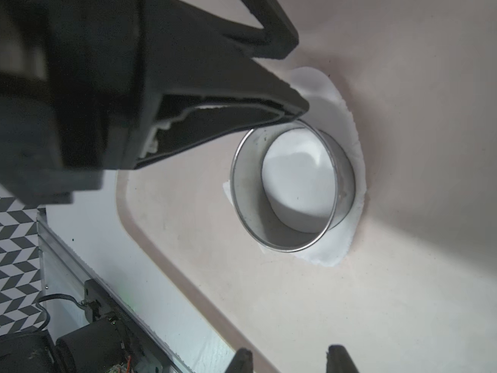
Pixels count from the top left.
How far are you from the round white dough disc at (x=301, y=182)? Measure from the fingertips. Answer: Approx. 3.7 inches.
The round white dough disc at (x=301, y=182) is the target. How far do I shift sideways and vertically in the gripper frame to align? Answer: Right: 0.7 inches, then up: 1.1 inches.
